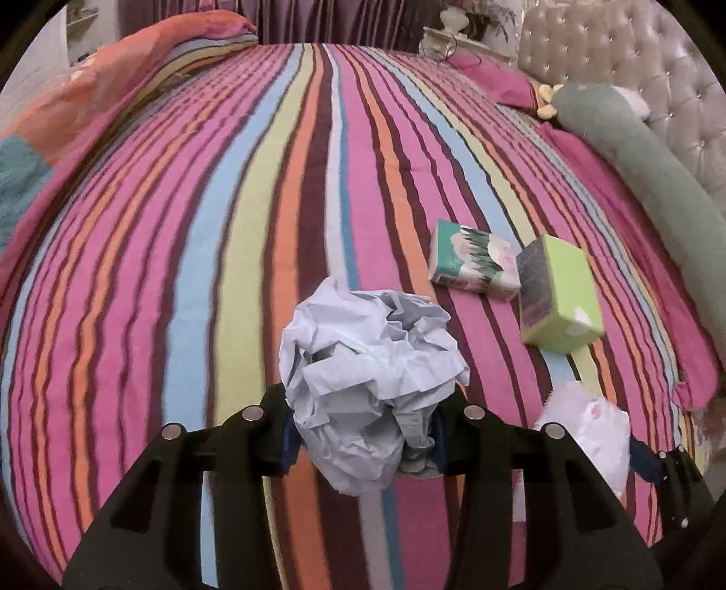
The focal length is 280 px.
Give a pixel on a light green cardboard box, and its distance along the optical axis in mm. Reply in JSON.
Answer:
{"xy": [561, 297], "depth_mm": 155}

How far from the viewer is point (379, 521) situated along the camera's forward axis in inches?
4.63

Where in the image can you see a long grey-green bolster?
[649,168]

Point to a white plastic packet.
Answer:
(590, 425)

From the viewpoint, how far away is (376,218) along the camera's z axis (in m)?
0.23

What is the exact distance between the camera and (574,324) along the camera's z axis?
0.490 feet

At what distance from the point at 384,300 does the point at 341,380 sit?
3.2 cm

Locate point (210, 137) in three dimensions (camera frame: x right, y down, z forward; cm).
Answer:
(-19.3, -20.0, 27.2)

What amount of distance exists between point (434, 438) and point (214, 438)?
0.07 metres

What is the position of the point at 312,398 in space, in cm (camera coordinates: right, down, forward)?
(-1.4, 2.9, 7.6)

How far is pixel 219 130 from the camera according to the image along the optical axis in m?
0.28

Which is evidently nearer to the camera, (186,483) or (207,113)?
(186,483)

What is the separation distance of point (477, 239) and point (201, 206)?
0.24 m

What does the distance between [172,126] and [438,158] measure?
389mm

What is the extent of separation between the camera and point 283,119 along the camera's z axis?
1.012ft

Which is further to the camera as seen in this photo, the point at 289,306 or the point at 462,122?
the point at 462,122

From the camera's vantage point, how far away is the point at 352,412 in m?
0.07

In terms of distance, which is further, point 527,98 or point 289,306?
point 527,98

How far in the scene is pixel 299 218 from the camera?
0.710ft

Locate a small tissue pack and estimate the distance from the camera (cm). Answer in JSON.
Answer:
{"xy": [474, 266], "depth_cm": 18.6}

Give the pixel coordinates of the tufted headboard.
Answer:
(613,50)

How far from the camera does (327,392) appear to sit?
0.07 metres

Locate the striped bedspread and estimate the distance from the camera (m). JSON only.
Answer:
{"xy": [227, 227], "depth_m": 0.202}
